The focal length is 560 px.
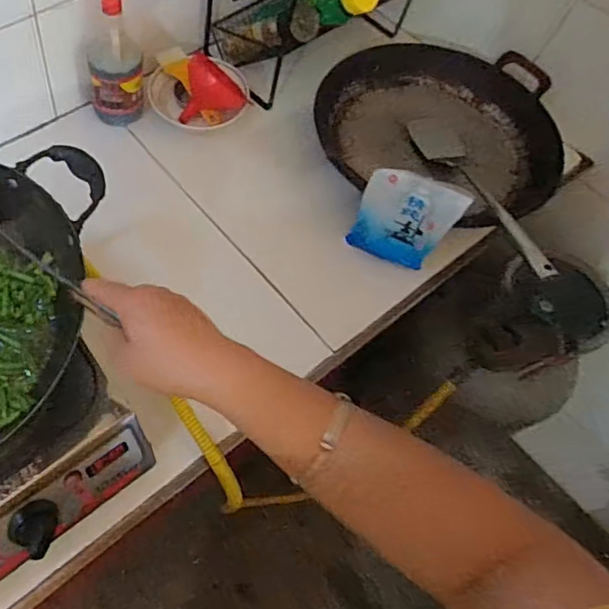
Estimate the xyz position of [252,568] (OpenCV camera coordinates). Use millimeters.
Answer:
(-130, 577, 1305)

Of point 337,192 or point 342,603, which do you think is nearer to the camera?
point 337,192

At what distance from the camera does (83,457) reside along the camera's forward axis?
577 mm

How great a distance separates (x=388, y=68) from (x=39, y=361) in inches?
30.67

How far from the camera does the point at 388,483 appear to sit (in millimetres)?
410

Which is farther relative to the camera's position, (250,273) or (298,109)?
(298,109)

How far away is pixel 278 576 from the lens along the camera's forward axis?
1294 millimetres

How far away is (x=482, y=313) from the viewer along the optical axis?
114.1 centimetres

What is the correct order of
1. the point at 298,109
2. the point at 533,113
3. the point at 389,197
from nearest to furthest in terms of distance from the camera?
the point at 389,197 → the point at 298,109 → the point at 533,113

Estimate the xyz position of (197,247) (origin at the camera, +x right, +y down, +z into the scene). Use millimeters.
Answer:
(-160, -84, 805)

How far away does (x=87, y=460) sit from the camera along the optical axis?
0.582 meters

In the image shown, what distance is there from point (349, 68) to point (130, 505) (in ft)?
2.695

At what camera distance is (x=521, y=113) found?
3.475 feet

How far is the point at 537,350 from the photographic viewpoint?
1144 mm

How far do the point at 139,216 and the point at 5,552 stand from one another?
18.58 inches

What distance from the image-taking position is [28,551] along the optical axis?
1.782ft

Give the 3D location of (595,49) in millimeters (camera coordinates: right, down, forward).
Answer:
(497, -462, 1122)

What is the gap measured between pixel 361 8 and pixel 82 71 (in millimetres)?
457

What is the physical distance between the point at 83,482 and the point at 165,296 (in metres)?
0.280

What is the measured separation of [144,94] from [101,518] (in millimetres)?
655

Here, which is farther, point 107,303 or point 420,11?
point 420,11

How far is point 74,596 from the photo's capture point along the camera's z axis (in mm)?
1226

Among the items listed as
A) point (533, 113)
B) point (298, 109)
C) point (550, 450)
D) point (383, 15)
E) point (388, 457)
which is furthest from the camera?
point (550, 450)
